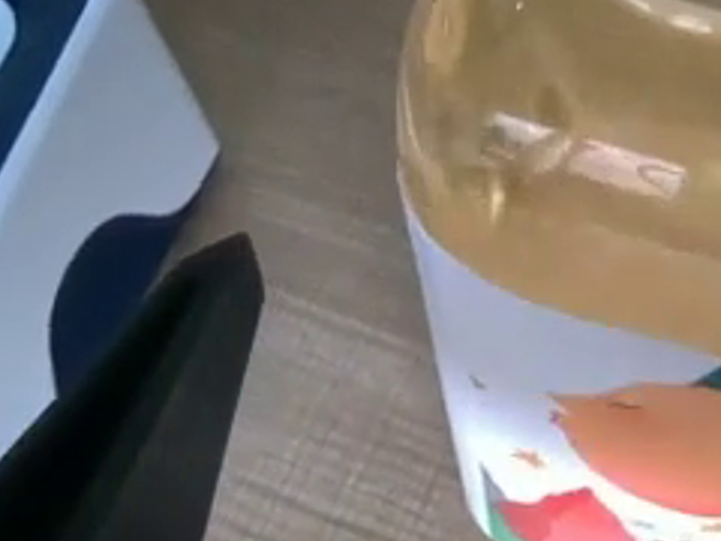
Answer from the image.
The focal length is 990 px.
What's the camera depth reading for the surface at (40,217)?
That's 20.1 centimeters.
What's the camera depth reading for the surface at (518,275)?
That's 8.9 centimeters.
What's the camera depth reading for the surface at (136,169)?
That's 22.6 centimeters.
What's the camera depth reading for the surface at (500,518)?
That's 16.9 centimeters.
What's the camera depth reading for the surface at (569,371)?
That's 10.1 centimeters.
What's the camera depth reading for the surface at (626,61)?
That's 7.4 centimeters.
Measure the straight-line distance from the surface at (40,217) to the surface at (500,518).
Around 10.4 centimeters.
